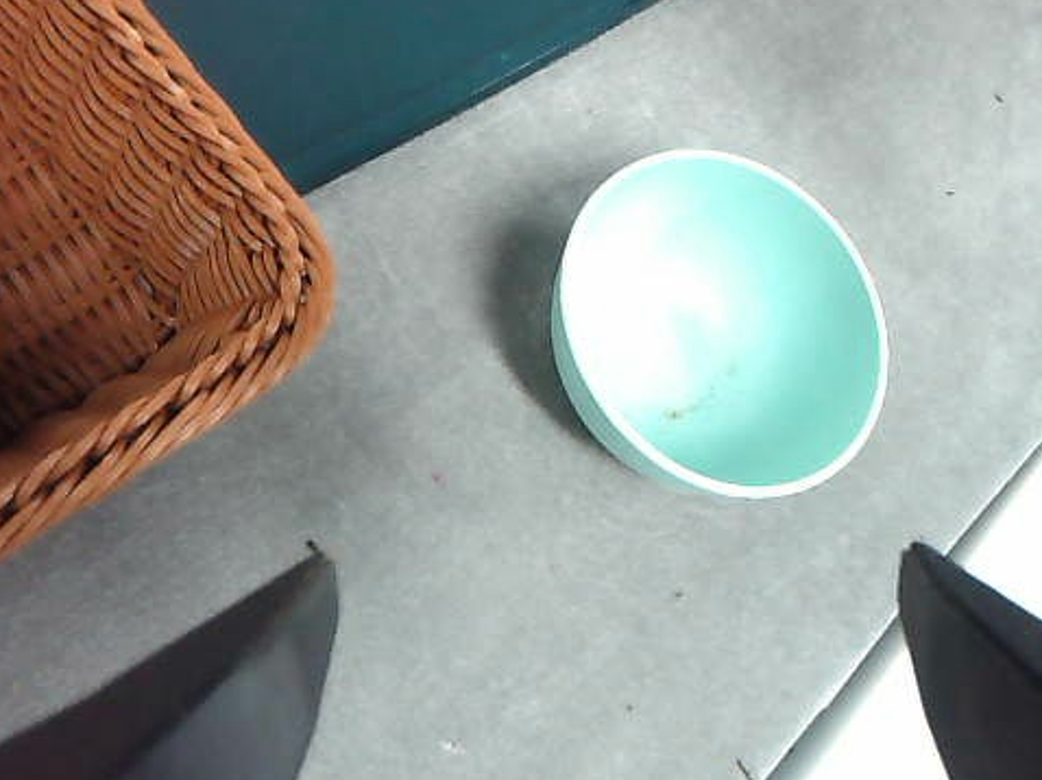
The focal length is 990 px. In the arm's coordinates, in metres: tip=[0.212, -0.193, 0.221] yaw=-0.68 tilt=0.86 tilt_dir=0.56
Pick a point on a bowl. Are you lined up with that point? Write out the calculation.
Bowl: at (720, 323)
Spot straight below the gripper: (394, 714)
Offset right in the picture: about 0.112 m
Offset up in the picture: about 0.145 m
Picture right, in the arm's axes = (cos(yaw), sin(yaw)) = (cos(-0.68), sin(-0.68)) = (0.778, -0.629)
Picture up, in the arm's axes = (-sin(yaw), cos(yaw)) = (0.629, 0.778)
Move = offset right * picture right + offset up * picture up = 0.112 * (0.778, -0.629) + 0.145 * (0.629, 0.778) = (0.178, 0.042) m
Target = tip + move = (0.212, -0.193) + (0.178, 0.042) = (0.390, -0.151) m
Length of the move = sqrt(0.178^2 + 0.042^2) = 0.183 m
Lined up (within 0.02 m)? 0.183 >= 0.02, so no
